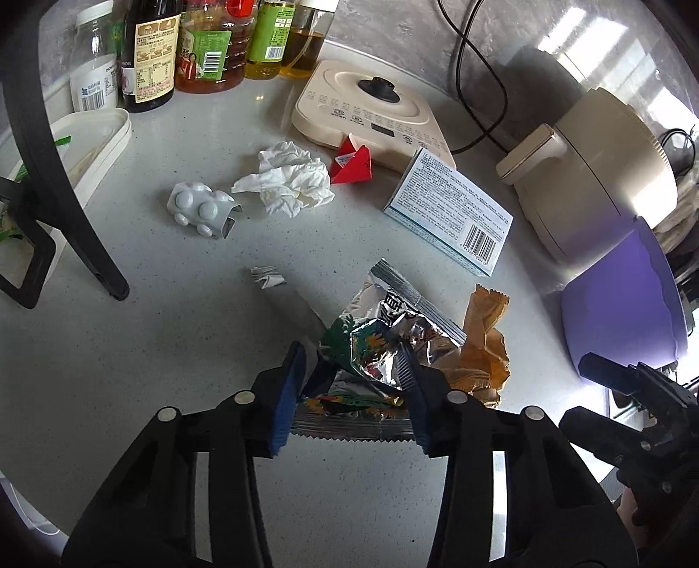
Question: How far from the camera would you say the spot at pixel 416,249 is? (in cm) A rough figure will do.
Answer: 20 centimeters

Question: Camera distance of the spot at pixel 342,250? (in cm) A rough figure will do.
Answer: 18 centimeters

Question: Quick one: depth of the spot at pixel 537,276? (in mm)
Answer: 268 millimeters

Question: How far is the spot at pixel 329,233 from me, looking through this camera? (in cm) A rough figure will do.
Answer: 18 centimeters

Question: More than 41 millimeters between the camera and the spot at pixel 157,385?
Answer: Yes

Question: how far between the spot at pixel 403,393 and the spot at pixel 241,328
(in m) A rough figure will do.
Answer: 0.08 meters

